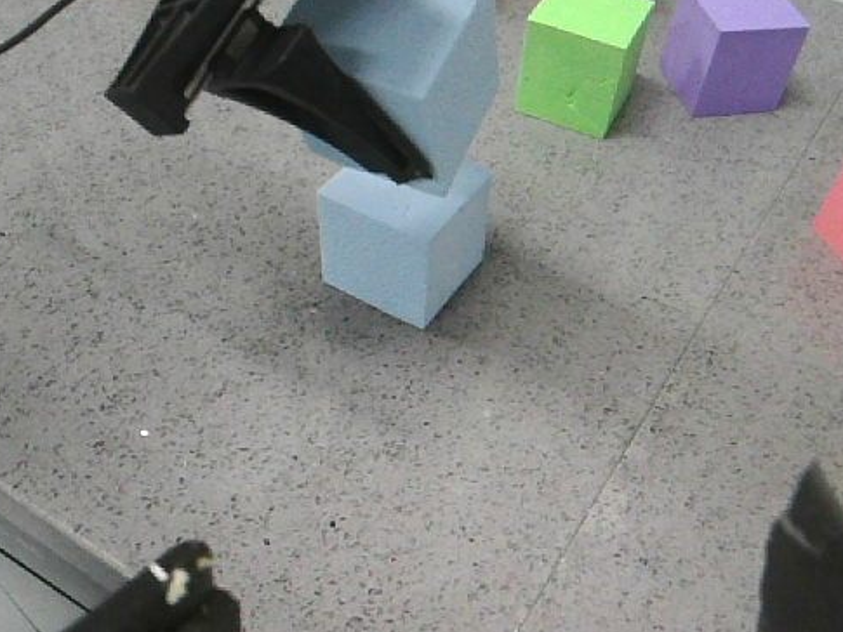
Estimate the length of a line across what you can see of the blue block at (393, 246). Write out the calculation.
Real span: about 8.0 cm
Edges: (323, 250), (484, 241)
Apparent span = sqrt((484 - 323)^2 + (250 - 241)^2) = 161 px
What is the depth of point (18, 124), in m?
0.482
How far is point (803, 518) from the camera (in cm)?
11.2
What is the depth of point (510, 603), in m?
0.333
